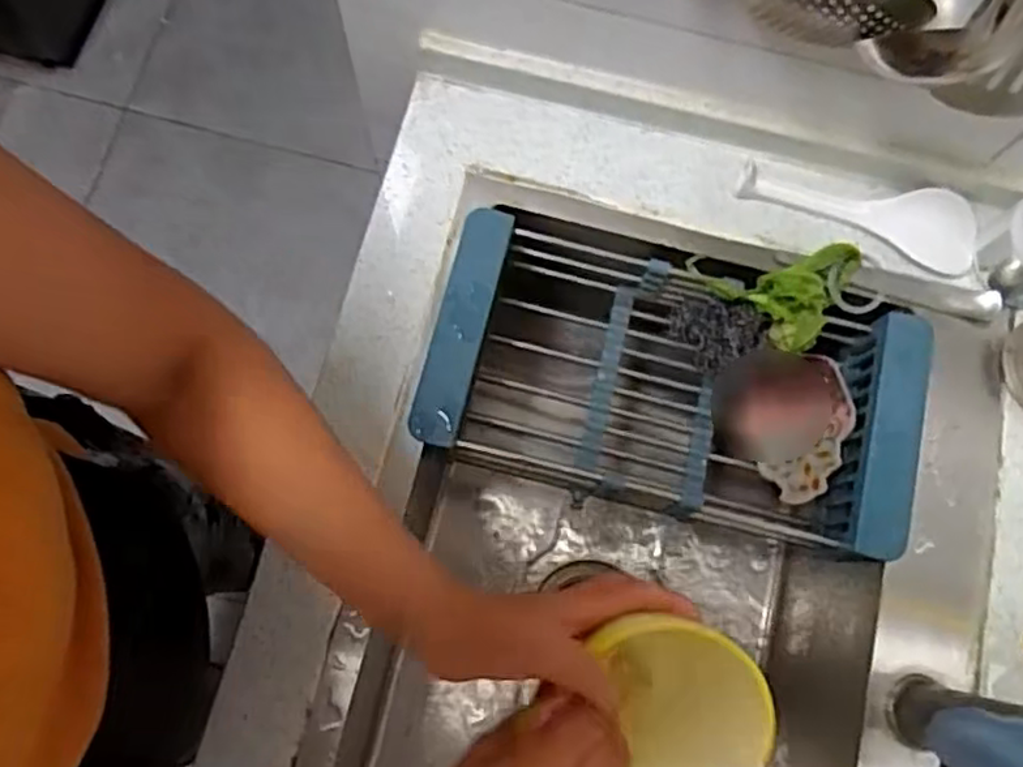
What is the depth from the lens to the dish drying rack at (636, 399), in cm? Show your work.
Edges: (436, 321), (920, 445)
Real size across the view ≈ 41.1 cm
Size in pixels = √((920 - 436)² + (445 - 321)²) = 500 px
Focal length ≈ 800 px
Distance = focal length × real size / size in pixels = 800 × 41.1 / 500 = 65.8 cm
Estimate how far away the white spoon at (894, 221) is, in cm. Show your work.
Edges: (745, 164), (976, 253)
Real size across the view ≈ 19.9 cm
Size in pixels = √((976 - 745)² + (253 - 164)²) = 248 px
Distance = focal length × real size / size in pixels = 800 × 19.9 / 248 = 64.2 cm
